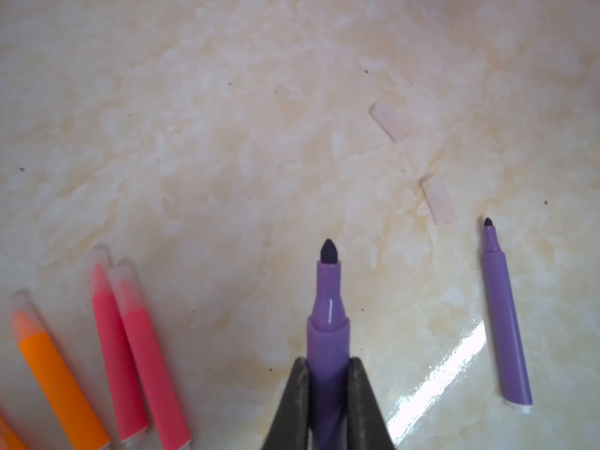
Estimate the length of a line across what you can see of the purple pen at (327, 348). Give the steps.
True span ≈ 1.2 cm
Edge pixels: (307, 348), (349, 349)
Span in the image = √((349 − 307)² + (349 − 348)²) = 42 px
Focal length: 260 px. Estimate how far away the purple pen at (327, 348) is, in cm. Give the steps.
Depth = focal length × true span / span in the image = 260 × 1.2 / 42 = 7.4 cm
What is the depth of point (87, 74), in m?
0.264
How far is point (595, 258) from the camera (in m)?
0.204
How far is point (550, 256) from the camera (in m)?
0.205
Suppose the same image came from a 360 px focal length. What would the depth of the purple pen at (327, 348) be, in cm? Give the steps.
Depth = focal length × true span / span in the image = 360 × 1.2 / 42 = 10.3 cm
